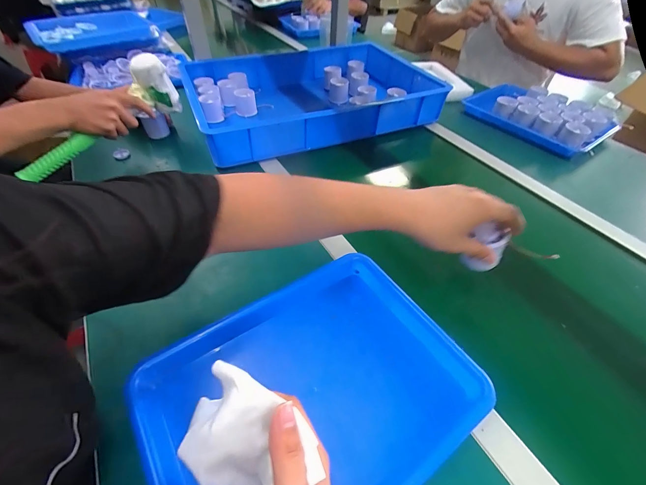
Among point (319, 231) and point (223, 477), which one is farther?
point (319, 231)

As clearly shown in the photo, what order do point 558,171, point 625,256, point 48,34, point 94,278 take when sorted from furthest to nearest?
point 48,34, point 558,171, point 625,256, point 94,278

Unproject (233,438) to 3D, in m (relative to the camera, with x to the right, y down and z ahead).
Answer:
(-0.070, 0.154, 0.235)

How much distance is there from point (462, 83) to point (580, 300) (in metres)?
0.682

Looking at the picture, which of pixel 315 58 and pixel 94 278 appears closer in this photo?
pixel 94 278

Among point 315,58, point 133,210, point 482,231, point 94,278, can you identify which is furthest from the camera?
point 315,58

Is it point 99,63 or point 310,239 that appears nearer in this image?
point 310,239

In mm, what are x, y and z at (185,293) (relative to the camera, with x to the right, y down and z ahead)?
(-206, 76, 448)

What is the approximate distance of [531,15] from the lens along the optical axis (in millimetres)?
839

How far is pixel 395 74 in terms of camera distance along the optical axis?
2.698 feet

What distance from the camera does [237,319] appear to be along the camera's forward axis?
14.73 inches

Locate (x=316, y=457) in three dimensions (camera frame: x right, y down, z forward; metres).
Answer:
(-0.005, 0.157, 0.218)

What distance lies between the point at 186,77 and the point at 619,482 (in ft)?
4.020

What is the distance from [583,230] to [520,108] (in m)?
0.370

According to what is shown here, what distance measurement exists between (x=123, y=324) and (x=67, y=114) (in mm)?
414

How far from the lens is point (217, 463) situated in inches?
9.33

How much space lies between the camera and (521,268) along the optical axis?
45.8cm

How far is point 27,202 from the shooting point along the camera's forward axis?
0.631 feet

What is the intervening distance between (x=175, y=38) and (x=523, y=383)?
6.329 feet

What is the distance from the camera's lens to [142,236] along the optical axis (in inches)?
9.96

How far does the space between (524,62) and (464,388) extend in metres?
1.067

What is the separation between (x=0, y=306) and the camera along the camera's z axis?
0.178 metres

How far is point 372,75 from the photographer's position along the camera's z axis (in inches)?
34.02
